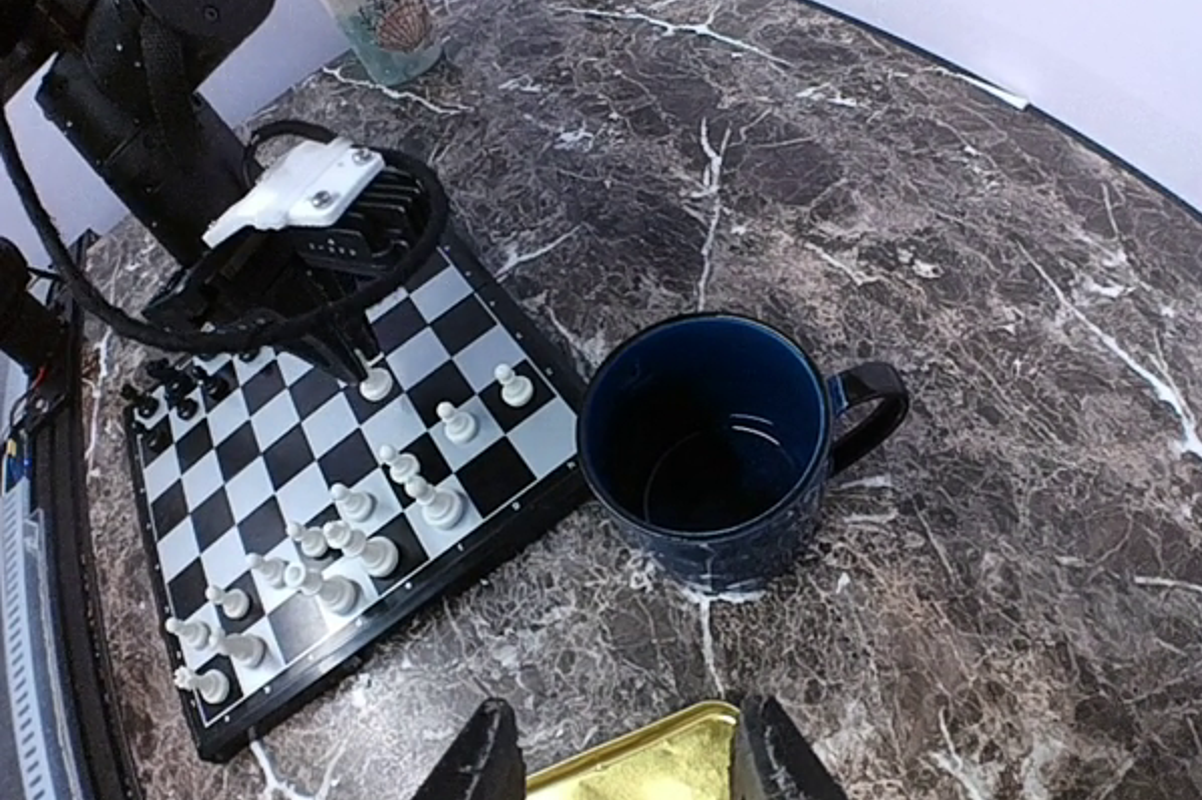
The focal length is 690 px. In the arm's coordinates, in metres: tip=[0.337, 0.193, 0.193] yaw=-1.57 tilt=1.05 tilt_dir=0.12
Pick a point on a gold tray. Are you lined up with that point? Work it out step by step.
Gold tray: at (640, 798)
Where the gripper would land if lowered straight down: (725, 763)
Error right in the picture ≈ -0.034 m
Error up in the picture ≈ -0.014 m
Picture right, in the arm's axes = (cos(yaw), sin(yaw)) = (cos(-1.57), sin(-1.57)) = (0.001, -1.000)
Picture up, in the arm's axes = (-sin(yaw), cos(yaw)) = (1.000, 0.001)
Move = error right · picture right + error up · picture up = -0.034 · (0.001, -1.000) + (-0.014) · (1.000, 0.001) = (-0.014, 0.034) m
Goal = tip + move = (0.337, 0.193) + (-0.014, 0.034) = (0.323, 0.227) m
Distance to move = √((-0.014)² + 0.034²) = 0.037 m
Lined up (within 0.02 m)? 0.037 ≥ 0.02, so no
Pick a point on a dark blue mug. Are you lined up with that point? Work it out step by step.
Dark blue mug: at (708, 443)
Where the gripper would land if lowered straight down: (725, 763)
Error right in the picture ≈ 0.000 m
Error up in the picture ≈ 0.141 m
Picture right, in the arm's axes = (cos(yaw), sin(yaw)) = (cos(-1.57), sin(-1.57)) = (0.001, -1.000)
Picture up, in the arm's axes = (-sin(yaw), cos(yaw)) = (1.000, 0.001)
Move = error right · picture right + error up · picture up = 0.000 · (0.001, -1.000) + 0.141 · (1.000, 0.001) = (0.141, 0.000) m
Goal = tip + move = (0.337, 0.193) + (0.141, 0.000) = (0.478, 0.193) m
Distance to move = √(0.141² + 0.000²) = 0.141 m
Lined up (within 0.02 m)? 0.141 ≥ 0.02, so no
